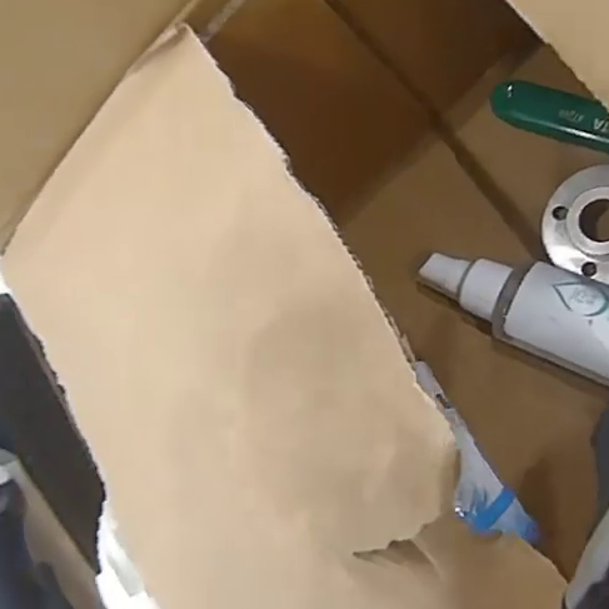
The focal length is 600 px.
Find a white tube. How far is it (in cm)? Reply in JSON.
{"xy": [557, 305], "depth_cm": 26.1}
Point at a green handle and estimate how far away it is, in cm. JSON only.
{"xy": [577, 120], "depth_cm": 27.8}
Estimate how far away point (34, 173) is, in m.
0.217
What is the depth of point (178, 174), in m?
0.184
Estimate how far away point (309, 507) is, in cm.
15.4
